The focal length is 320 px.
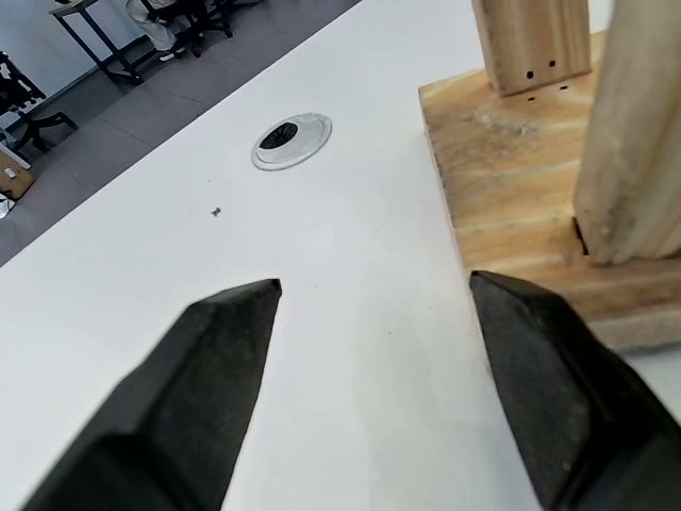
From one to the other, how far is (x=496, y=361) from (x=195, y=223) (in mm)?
259

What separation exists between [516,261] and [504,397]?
2.89 inches

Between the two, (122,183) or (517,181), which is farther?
(122,183)

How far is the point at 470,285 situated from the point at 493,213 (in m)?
0.071

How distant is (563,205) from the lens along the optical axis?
0.478 ft

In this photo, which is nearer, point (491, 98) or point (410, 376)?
point (410, 376)

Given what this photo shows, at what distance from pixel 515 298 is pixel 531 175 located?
0.388 feet

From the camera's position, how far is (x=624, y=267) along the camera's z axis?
4.77 inches

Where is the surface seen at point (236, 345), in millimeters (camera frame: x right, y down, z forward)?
(-28, 17, 73)

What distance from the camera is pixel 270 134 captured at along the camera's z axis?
30.8 cm

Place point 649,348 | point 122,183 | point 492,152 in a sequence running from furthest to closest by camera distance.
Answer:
1. point 122,183
2. point 492,152
3. point 649,348

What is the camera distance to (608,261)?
122 mm

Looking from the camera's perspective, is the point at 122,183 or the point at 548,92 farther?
the point at 122,183

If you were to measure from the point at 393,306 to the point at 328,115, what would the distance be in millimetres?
214

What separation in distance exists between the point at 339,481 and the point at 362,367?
1.84 inches

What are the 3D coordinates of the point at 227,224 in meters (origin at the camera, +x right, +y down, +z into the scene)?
(-0.105, -0.038, 0.253)

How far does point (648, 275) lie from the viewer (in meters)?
0.117

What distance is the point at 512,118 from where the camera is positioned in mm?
193

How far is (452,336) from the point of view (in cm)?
14.9

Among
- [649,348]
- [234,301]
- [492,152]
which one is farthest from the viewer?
[492,152]

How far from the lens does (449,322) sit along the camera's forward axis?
0.505 feet

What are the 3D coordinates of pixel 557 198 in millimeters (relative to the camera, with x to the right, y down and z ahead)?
(91, -34, 150)

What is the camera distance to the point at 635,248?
4.50 inches
